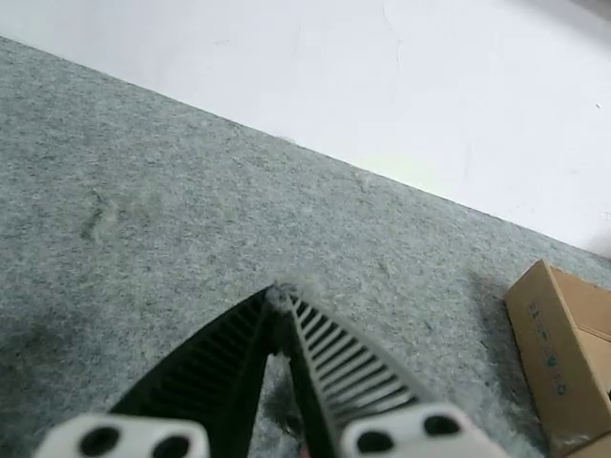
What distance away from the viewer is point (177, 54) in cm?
41.0

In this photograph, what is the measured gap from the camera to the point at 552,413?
11.11 inches

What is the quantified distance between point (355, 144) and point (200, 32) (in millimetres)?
187

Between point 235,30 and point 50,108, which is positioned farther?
point 235,30

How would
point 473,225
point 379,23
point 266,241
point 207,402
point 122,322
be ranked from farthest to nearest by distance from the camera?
point 473,225
point 379,23
point 266,241
point 122,322
point 207,402

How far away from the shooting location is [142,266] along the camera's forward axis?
0.859 feet

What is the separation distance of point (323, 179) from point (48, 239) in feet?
0.815

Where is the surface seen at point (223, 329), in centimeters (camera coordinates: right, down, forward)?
(-2.1, 2.6, 10.9)

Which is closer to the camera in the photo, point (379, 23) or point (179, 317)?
point (179, 317)

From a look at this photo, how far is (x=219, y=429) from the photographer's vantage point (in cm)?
7.9

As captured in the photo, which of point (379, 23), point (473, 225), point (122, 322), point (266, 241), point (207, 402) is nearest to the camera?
point (207, 402)

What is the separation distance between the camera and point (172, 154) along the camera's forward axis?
0.362 metres

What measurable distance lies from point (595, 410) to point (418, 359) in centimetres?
10.3

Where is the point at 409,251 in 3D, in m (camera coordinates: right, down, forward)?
(0.094, 0.020, 0.388)

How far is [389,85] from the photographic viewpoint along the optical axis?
1.388 feet

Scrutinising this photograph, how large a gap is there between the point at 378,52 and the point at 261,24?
0.111 metres

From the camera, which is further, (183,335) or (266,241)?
(266,241)

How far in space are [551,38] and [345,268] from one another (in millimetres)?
287

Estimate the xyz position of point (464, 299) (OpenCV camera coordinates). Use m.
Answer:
(0.135, 0.059, 0.364)

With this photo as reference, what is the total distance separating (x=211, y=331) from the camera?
0.107 m

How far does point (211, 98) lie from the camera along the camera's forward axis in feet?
1.428

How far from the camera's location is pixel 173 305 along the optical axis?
0.816 feet

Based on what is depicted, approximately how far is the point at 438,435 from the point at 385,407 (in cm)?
1.2
